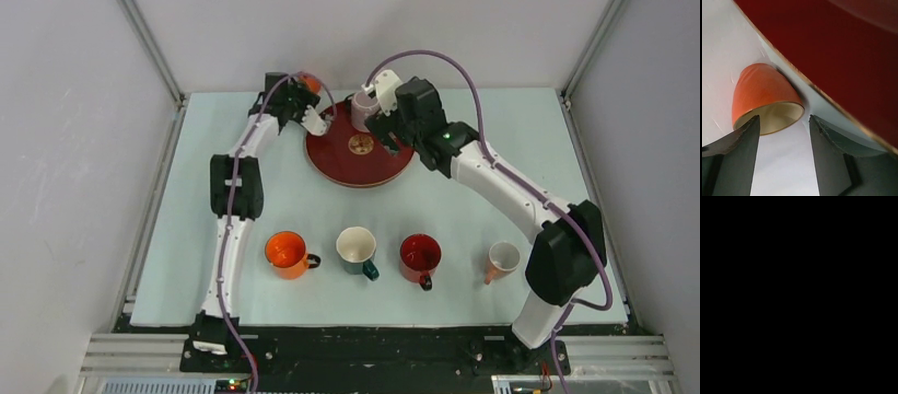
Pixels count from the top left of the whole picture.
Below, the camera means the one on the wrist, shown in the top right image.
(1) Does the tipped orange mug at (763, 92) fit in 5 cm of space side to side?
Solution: nope
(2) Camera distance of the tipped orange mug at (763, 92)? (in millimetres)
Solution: The camera is 129 mm from the tipped orange mug at (763, 92).
